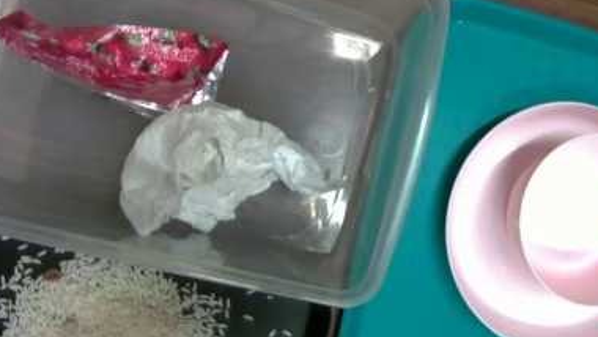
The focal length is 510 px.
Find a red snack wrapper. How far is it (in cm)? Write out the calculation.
Position in the image: (150, 65)
Endpoints: (102, 94), (110, 25)
Apparent size = sqrt((110 - 102)^2 + (94 - 25)^2) = 69 px
Actual size: about 4.3 cm
Depth = focal length * actual size / apparent size = 510 * 4.3 / 69 = 31.8 cm
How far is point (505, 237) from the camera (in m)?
0.387
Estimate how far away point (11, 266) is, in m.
0.335
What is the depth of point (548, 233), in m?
0.395
